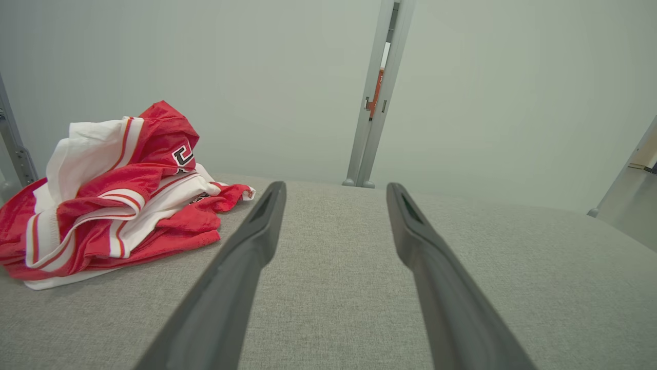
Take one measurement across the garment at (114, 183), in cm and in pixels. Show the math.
Actual size ≈ 14.9 cm
Edges: (98, 123), (137, 263)
Size in the image = sqrt((137 - 98)^2 + (263 - 123)^2) = 145 px
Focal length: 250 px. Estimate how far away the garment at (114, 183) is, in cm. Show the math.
Distance from the camera = focal length * actual size / size in the image = 250 * 14.9 / 145 = 25.7 cm
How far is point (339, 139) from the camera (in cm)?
74.1
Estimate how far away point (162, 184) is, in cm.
29.9
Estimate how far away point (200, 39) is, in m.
0.604
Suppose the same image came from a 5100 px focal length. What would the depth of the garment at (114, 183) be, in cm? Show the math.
Distance from the camera = focal length * actual size / size in the image = 5100 * 14.9 / 145 = 524.1 cm
